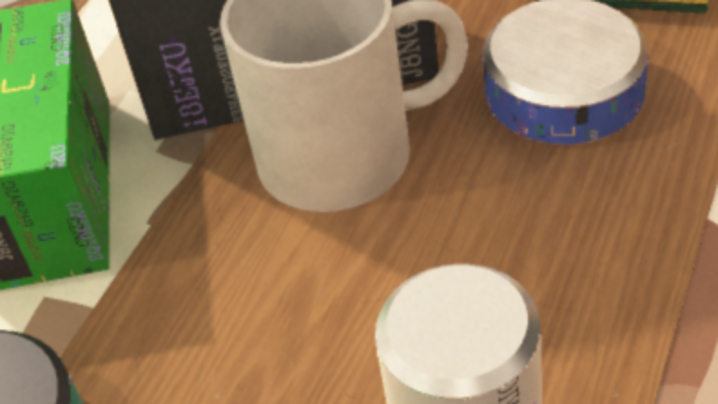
- spatial distance the spot at pixel column 116, row 321 to the spot at pixel column 4, row 375 (m): 0.069
- the spot at pixel column 77, row 303 camera depth (m): 0.601
- camera depth of the spot at pixel column 116, row 321 (m): 0.588
- depth to the spot at pixel column 514, row 287 (m): 0.403
- camera-to-spot at pixel column 20, row 191 distance (m): 0.567
- the spot at pixel column 338, row 4 depth (from camera) (m): 0.617
- depth of the spot at pixel column 4, row 375 (m): 0.531
